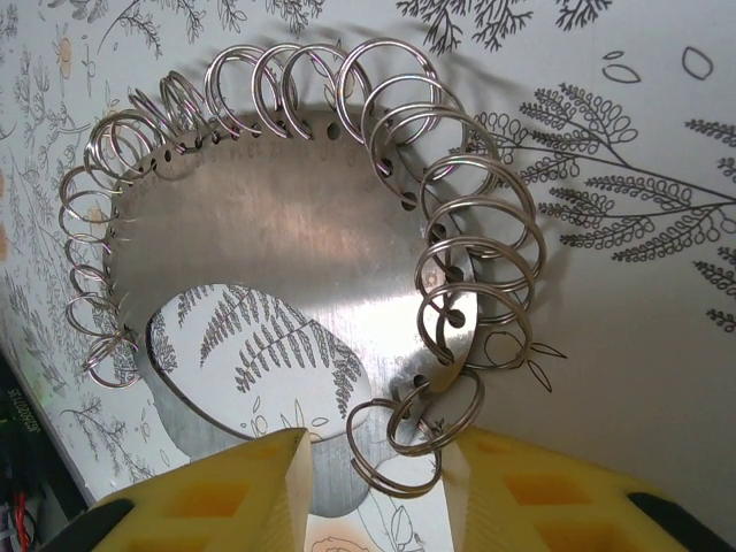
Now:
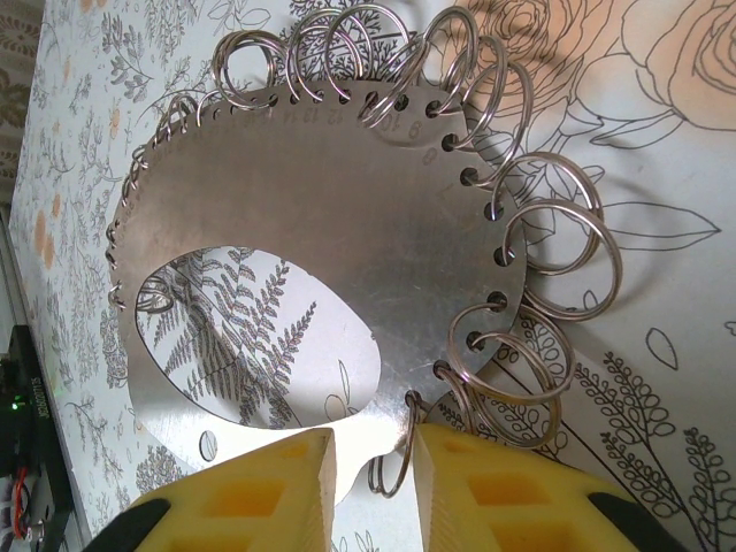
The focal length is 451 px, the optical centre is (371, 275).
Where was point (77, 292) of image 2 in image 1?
[51, 280]
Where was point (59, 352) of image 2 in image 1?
[39, 355]
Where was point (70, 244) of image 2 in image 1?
[29, 224]
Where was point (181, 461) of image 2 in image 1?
hidden
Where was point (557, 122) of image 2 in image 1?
out of view
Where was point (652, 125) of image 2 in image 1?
out of view
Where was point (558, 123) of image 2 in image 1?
out of view
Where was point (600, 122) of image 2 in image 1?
out of view
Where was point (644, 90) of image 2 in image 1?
out of view
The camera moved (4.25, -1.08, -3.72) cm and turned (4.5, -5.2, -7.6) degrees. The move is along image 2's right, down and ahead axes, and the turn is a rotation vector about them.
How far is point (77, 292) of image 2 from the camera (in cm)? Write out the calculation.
Match in image 1: (51, 280)
Lens distortion: small
Without the rotation = (51, 280) rotated by (-4.5, 5.2, 7.6) degrees = (109, 277)
Shift in x = 109 − 77 = 32 px
Pixels from centre = 109 − 371 = -262 px
Depth = (focal length × move right − pixels from centre × move ahead) ÷ shift = (451 × 4.25 − (-262) × (-3.72)) ÷ 32 = (1916.75 − 974.64) ÷ 32 = 942.11 ÷ 32 = 29.4 cm
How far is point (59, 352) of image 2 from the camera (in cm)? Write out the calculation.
Match in image 1: (39, 355)
Lens distortion: small
Without the rotation = (39, 355) rotated by (-4.5, 5.2, 7.6) degrees = (85, 346)
Shift in x = 85 − 59 = 26 px
Pixels from centre = 85 − 371 = -286 px
Depth = (focal length × move right − pixels from centre × move ahead) ÷ shift = (451 × 4.25 − (-286) × (-3.72)) ÷ 26 = (1916.75 − 1063.92) ÷ 26 = 852.83 ÷ 26 = 32.8 cm
